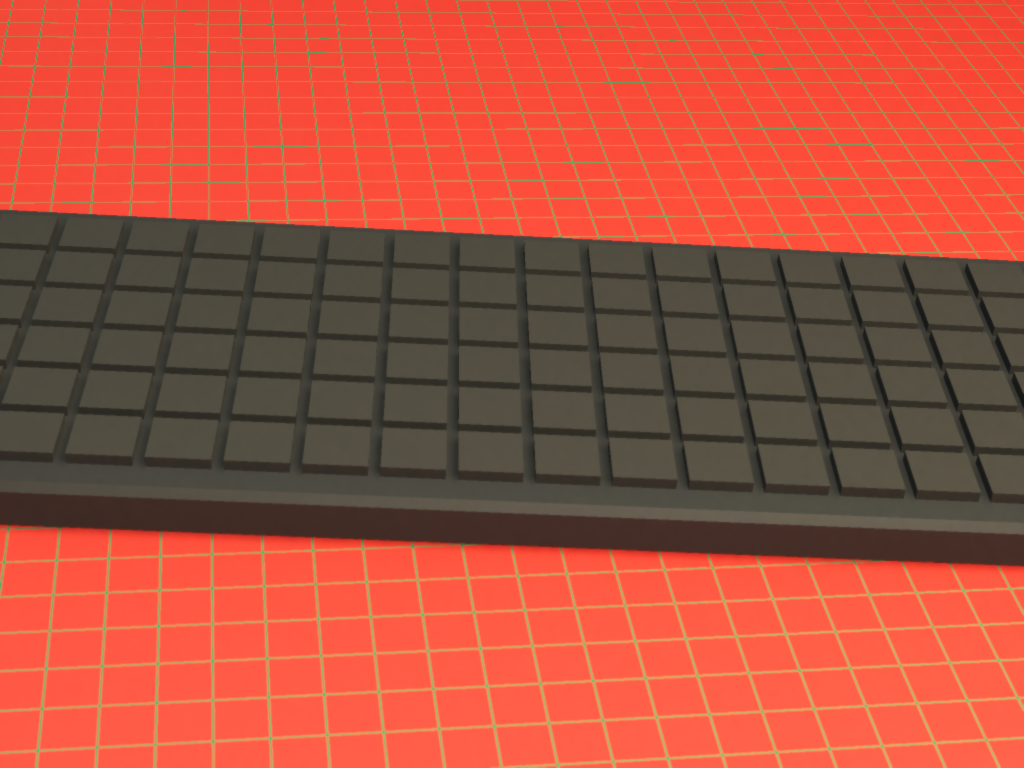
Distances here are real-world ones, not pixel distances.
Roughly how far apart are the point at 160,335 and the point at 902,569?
202 mm

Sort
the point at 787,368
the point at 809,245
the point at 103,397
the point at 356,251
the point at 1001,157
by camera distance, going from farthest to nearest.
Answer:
the point at 1001,157 → the point at 809,245 → the point at 356,251 → the point at 787,368 → the point at 103,397

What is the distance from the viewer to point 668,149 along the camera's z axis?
2.029 feet

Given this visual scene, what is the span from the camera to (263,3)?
2.275 feet

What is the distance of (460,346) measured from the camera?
0.48 m

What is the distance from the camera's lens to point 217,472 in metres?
0.43

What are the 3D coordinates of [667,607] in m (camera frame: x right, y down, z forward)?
(0.037, 0.053, 0.428)

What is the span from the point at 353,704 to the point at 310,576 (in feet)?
0.14

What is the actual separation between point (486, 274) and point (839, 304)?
101 millimetres

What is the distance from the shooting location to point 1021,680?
416 mm

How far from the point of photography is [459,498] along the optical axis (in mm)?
433

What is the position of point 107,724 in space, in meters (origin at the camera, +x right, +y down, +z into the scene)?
(-0.087, 0.073, 0.385)

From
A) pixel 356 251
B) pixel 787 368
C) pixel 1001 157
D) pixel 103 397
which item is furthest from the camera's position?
pixel 1001 157

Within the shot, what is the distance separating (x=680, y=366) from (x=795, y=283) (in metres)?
0.06

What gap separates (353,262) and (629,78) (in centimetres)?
19.0

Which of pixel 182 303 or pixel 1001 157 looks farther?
pixel 1001 157

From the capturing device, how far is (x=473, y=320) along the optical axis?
0.49m

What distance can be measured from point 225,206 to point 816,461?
0.22 metres

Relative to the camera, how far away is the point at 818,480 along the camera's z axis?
1.457ft

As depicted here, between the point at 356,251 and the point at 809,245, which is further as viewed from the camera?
the point at 809,245

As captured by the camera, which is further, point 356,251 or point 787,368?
point 356,251

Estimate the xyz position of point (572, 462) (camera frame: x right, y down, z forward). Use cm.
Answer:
(1.5, 1.9, 44.3)

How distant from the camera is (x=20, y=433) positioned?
0.44 metres
